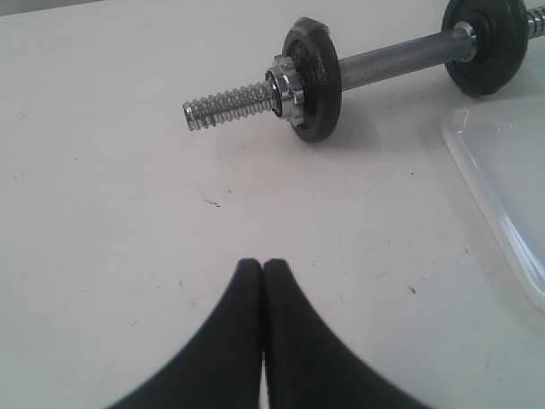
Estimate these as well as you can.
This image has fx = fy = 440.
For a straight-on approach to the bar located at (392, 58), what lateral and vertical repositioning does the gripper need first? right by 10.5 centimetres, up by 3.4 centimetres
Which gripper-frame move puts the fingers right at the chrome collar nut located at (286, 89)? right by 2.1 centimetres, up by 1.5 centimetres, forward by 22.6 centimetres
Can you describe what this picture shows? A dumbbell with black plates and a threaded metal bar lies on a scuffed pale surface, with a clear plastic tray or lid at the right and the dark gripper at the bottom.
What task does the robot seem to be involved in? It seems to be handling or assembling an item of exercise equipment, though the exact step isn't clear.
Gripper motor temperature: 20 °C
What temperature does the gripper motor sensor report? The gripper motor temperature is 20 °C.
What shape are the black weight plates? They are round, like thick discs.
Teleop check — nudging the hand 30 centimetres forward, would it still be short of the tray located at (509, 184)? no
